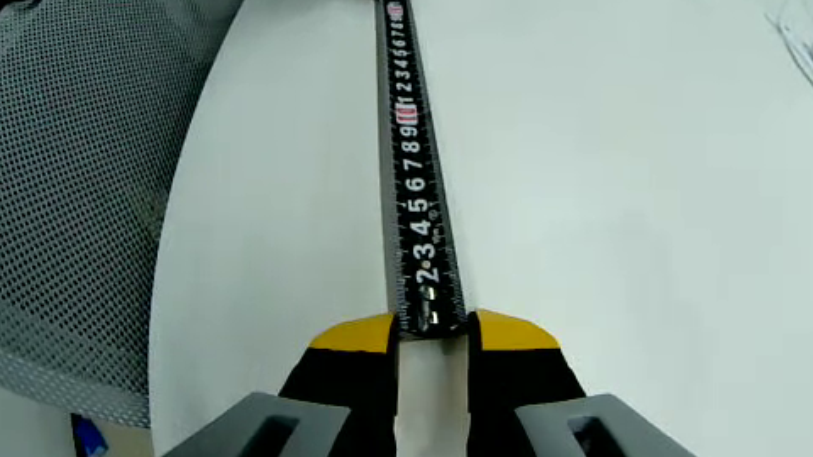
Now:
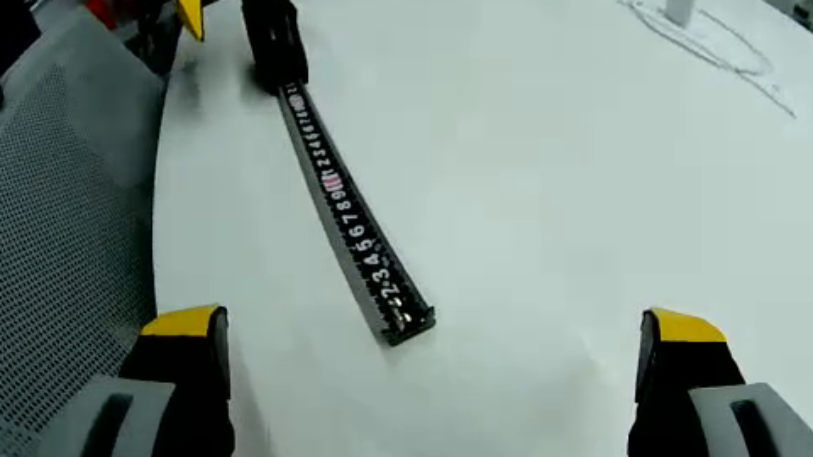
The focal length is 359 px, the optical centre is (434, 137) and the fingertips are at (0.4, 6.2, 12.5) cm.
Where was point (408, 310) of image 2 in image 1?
[440, 309]
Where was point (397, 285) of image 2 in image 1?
[438, 271]
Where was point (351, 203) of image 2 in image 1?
[420, 147]
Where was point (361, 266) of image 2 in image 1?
[405, 232]
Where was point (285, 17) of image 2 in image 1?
out of view
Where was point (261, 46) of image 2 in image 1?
out of view
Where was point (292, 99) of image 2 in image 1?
[390, 6]
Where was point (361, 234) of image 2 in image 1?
[419, 190]
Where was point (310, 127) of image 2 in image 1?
[402, 42]
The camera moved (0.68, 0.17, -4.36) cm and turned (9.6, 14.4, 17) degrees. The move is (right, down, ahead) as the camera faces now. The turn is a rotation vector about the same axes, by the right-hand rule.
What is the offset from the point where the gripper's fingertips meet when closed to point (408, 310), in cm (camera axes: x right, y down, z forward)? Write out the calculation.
Match in image 1: (440, 309)
Lens distortion: small
Corrected for the turn = (440, 309) rotated by (-9.6, -14.4, -17) degrees = (412, 395)
Disparity in y = 395 - 310 = 85 px
Pixels from centre = 395 - 137 = 258 px
Depth = (focal length * move down - pixels from centre * move ahead) / disparity = (359 * 0.17 - 258 * (-4.36)) / 85 = (61.03 - (-1124.88)) / 85 = 1185.91 / 85 = 14.0 cm
Right of the camera: about -1.1 cm
Down from the camera: about 7.4 cm
From the fingertips = (right, down, depth) - fingertips = (-1.1, 7.4, 14.0) - (0.4, 6.2, 12.5) = (-1.5, 1.2, 1.5) cm
Would closing now pinch that exact spot? maybe
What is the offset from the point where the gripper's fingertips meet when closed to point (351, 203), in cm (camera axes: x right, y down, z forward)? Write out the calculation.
Match in image 1: (420, 147)
Lens distortion: small
Corrected for the turn = (420, 147) rotated by (-9.6, -14.4, -17) degrees = (340, 227)
Disparity in y = 227 - 203 = 24 px
Pixels from centre = 227 - 137 = 90 px
Depth = (focal length * move down - pixels from centre * move ahead) / disparity = (359 * 0.17 - 90 * (-4.36)) / 24 = (61.03 - (-392.4)) / 24 = 453.43 / 24 = 18.9 cm
Right of the camera: about -4.5 cm
Down from the camera: about 3.6 cm
From the fingertips = (right, down, depth) - fingertips = (-4.5, 3.6, 18.9) - (0.4, 6.2, 12.5) = (-4.9, -2.6, 6.4) cm
Would closing now pinch that exact spot? no
